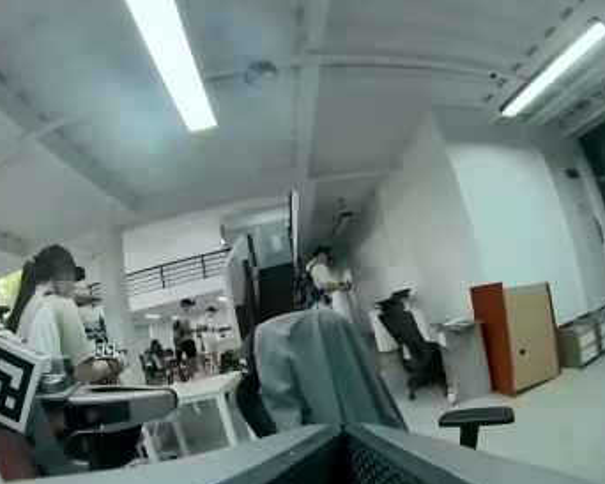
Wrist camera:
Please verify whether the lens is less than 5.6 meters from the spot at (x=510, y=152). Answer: Yes.
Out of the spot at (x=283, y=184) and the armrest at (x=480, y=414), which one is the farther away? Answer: The farther one is the spot at (x=283, y=184).
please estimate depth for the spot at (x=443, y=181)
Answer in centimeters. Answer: About 251.0 centimeters from the camera.
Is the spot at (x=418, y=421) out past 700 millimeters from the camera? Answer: Yes.
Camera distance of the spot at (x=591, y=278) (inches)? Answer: Maybe 81.8 inches.
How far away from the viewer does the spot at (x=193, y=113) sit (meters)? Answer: Roughly 1.675 meters.
